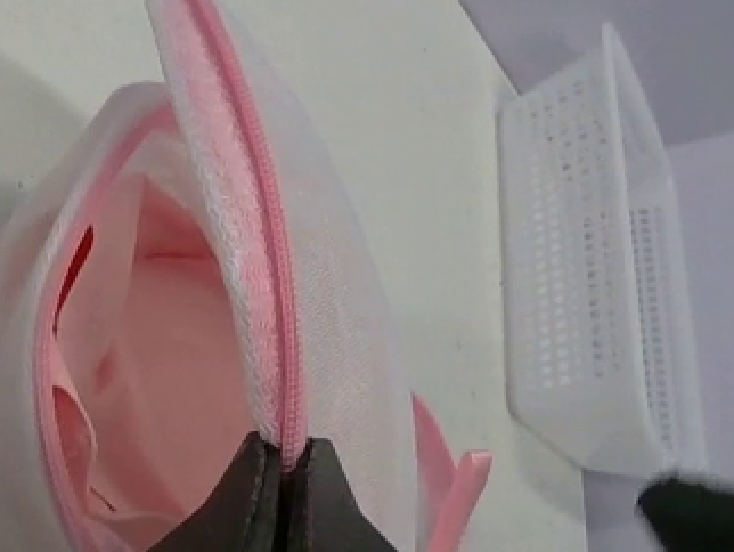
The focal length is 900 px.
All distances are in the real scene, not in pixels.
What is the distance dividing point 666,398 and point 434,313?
34.8 centimetres

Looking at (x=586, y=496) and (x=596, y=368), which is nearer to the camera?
(x=596, y=368)

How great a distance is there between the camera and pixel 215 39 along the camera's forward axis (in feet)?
0.476

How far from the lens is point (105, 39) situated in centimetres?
33.3

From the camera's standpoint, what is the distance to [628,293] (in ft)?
2.003

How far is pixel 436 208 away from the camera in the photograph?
602 mm

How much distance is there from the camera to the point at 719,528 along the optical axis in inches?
9.98

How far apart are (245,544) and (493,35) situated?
0.724m

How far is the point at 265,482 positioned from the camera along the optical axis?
0.379 feet

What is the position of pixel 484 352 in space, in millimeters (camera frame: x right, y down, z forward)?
(83, 55, 635)

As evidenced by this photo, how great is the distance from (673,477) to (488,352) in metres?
0.386

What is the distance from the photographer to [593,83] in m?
0.695

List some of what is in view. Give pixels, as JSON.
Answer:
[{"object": "bra", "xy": [165, 329]}]

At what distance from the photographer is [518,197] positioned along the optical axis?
0.716 metres

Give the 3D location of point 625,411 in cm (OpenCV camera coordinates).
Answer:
(17.0, 8.9, 58.8)

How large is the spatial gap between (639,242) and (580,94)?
229mm

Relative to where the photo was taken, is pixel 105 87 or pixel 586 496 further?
pixel 586 496

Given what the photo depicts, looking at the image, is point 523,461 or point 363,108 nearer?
point 363,108
